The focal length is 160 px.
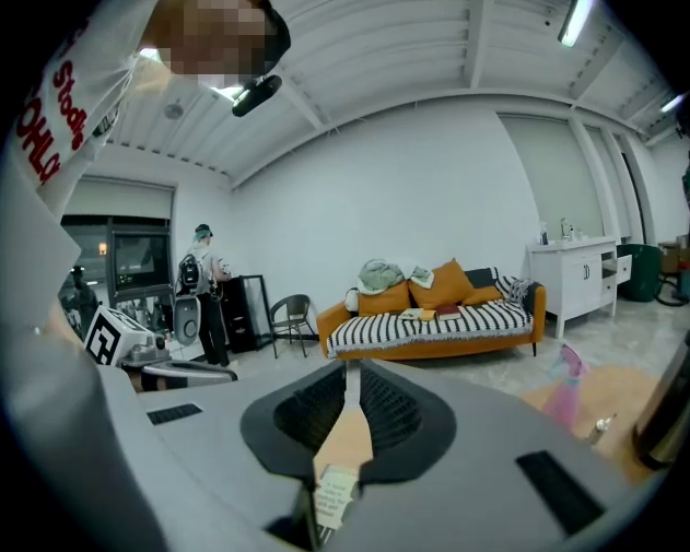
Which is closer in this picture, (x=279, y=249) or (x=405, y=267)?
(x=405, y=267)

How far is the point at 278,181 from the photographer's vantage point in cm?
228.3

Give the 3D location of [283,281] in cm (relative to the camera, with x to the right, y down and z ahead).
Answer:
(-89.3, 7.9, 235.0)

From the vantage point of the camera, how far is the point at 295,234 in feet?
7.233

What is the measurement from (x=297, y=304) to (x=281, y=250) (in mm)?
813

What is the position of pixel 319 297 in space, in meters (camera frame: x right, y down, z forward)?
(-0.326, 0.284, 2.132)

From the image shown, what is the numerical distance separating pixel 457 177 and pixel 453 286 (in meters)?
1.164

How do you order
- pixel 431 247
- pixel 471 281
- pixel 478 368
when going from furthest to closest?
pixel 431 247 → pixel 471 281 → pixel 478 368

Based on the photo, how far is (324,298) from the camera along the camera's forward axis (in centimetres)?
211.0

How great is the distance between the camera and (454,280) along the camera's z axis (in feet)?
4.317

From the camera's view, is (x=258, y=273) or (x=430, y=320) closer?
(x=430, y=320)

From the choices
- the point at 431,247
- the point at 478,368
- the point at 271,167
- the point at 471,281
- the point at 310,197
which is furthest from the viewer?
the point at 271,167

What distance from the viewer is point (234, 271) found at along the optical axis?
246.2 centimetres

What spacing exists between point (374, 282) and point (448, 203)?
1.132 meters

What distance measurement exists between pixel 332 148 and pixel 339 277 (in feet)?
5.649

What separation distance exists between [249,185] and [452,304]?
11.345 feet

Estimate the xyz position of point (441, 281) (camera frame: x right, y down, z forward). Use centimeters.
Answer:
(85.3, 4.6, 135.1)

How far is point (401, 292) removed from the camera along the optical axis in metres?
1.494

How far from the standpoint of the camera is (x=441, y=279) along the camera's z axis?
1.363 meters

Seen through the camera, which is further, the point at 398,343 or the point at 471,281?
the point at 471,281

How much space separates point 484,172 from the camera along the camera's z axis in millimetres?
1273

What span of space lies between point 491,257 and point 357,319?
1.510 metres

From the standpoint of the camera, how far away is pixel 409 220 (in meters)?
1.643
